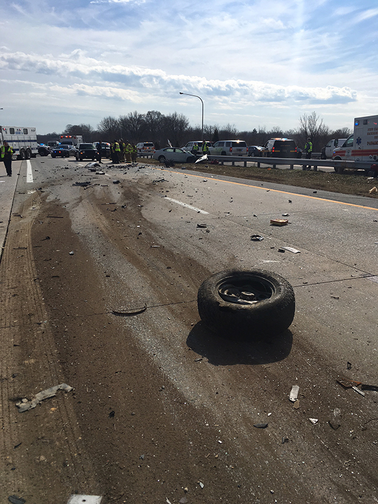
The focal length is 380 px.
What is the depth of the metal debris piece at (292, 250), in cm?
655.3
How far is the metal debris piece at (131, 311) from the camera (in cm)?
427.3
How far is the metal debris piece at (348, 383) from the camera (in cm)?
298.2
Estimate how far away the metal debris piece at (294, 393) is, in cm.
288.9
